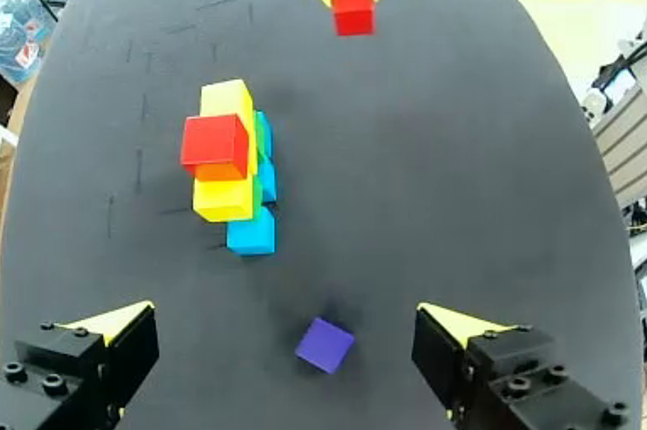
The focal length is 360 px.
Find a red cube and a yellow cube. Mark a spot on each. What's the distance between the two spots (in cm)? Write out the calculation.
Red cube: pixel (217, 141), depth ≈ 18.9 cm
Yellow cube: pixel (217, 200), depth ≈ 20.8 cm
Gap across the image ≈ 3.3 cm
Depth gap = 20.8 - 18.9 = 1.9 cm
Straight-line distance = √(gap across the image² + depth gap²) = √(3.3² + 1.9²) = 3.8 cm
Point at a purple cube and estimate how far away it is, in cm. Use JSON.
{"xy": [326, 344], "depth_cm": 21.9}
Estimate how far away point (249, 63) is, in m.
0.359
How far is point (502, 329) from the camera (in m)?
0.074
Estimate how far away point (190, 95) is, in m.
0.357
